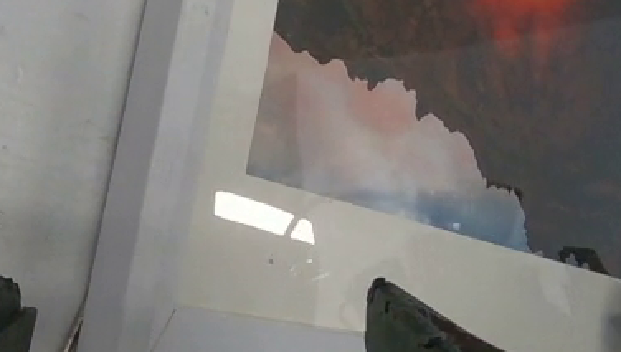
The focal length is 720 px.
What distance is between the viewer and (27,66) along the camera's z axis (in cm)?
19.8

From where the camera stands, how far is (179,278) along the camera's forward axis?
22.6 centimetres

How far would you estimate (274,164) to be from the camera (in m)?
0.254

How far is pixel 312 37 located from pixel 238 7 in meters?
0.032

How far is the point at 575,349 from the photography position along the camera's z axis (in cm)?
36.8

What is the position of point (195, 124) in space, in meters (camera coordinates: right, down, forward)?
(-0.038, -0.017, 0.234)

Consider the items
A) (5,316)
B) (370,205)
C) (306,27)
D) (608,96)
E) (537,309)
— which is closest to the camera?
(5,316)

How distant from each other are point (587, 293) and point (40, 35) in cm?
29.1

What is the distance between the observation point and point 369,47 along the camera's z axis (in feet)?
0.922

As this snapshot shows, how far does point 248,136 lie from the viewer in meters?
0.247

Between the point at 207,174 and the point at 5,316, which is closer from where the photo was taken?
the point at 5,316

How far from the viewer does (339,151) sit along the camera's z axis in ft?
0.894

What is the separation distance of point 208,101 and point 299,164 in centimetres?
4.3

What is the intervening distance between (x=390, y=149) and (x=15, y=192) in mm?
148

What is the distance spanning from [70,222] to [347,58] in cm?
12.3

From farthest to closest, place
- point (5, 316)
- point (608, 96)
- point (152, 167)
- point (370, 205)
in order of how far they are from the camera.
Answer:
point (608, 96) → point (370, 205) → point (152, 167) → point (5, 316)

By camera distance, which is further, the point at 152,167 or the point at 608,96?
the point at 608,96

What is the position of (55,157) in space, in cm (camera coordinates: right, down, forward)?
(-7.5, -0.5, 20.3)

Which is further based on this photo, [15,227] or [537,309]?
[537,309]

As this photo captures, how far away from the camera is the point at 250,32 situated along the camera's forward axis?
247 mm

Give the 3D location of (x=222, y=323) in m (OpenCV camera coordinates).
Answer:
(-0.030, 0.049, 0.237)

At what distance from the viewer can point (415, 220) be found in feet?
0.976

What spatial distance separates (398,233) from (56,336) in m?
0.143
